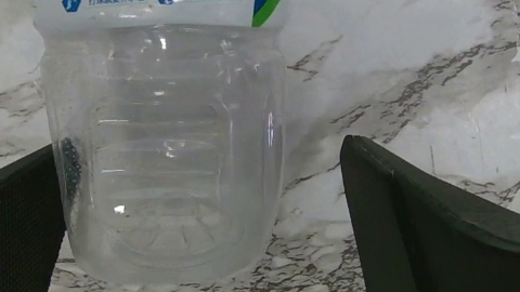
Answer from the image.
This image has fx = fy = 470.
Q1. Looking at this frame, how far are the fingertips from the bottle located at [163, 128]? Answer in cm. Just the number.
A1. 1.9

